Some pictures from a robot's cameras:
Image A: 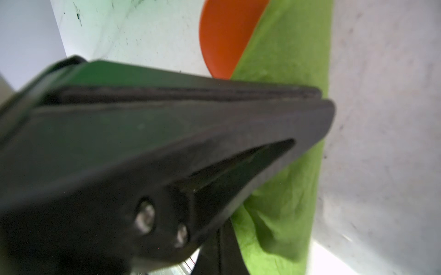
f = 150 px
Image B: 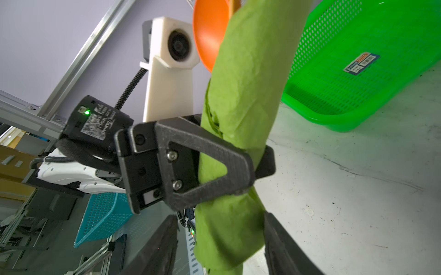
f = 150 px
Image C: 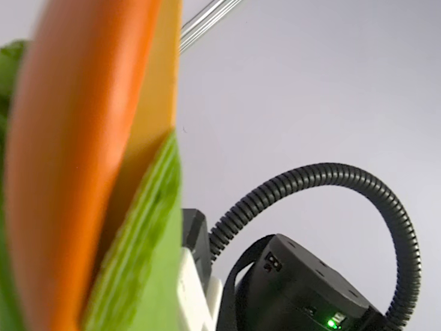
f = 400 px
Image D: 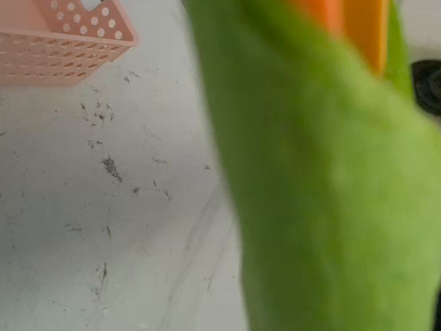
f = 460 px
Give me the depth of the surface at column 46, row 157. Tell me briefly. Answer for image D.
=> Approximately 48.0 cm.
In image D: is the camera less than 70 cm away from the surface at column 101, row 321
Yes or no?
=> Yes.
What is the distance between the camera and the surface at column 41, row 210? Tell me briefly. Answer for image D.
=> Roughly 44.6 cm.
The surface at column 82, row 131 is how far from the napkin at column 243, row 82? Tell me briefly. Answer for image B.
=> It comes to 17.2 cm.
